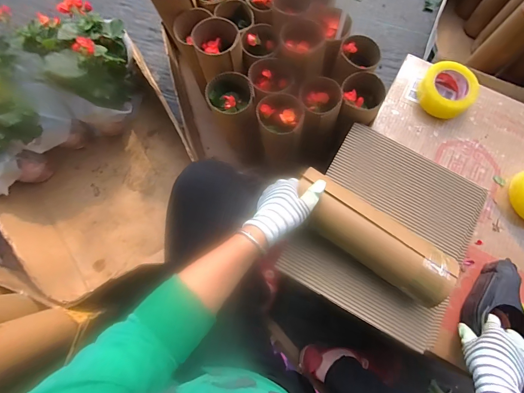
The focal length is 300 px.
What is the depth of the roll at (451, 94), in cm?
70.8
